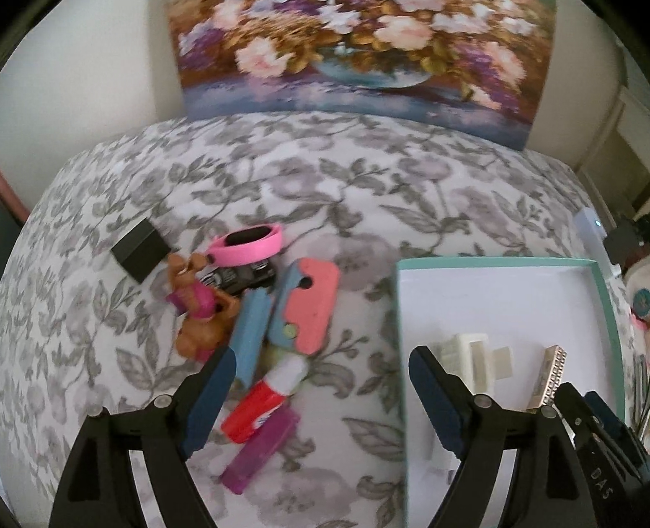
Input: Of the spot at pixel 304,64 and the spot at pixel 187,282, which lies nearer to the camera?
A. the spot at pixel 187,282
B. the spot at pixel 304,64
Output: A. the spot at pixel 187,282
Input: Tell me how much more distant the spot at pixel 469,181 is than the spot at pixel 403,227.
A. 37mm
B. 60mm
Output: A. 37mm
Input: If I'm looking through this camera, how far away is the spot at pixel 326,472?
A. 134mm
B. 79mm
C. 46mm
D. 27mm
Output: A. 134mm
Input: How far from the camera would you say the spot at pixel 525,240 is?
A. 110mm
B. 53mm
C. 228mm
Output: C. 228mm
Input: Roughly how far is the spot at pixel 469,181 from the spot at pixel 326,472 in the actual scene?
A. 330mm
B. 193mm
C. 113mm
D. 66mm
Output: A. 330mm
